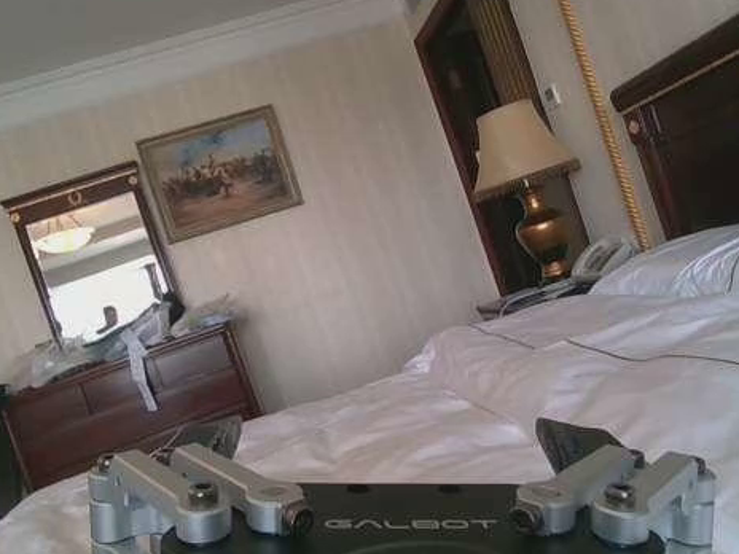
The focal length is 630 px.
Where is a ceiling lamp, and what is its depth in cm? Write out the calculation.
Pixel: (64, 237)
Edges: (54, 253), (75, 219)
Apparent size = sqrt((75 - 54)^2 + (253 - 219)^2) = 40 px
Actual size: about 21.8 cm
Distance from the camera = focal length * actual size / apparent size = 630 * 21.8 / 40 = 343.4 cm
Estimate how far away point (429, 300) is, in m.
3.785
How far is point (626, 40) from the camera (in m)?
2.024
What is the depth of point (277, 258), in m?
3.649
